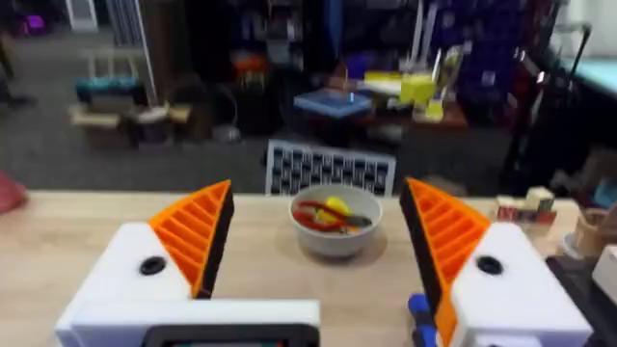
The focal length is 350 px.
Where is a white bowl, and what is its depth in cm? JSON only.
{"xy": [329, 244], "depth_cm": 52.2}
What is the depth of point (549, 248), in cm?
58.5
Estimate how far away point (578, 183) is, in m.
1.969
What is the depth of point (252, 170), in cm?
275.9
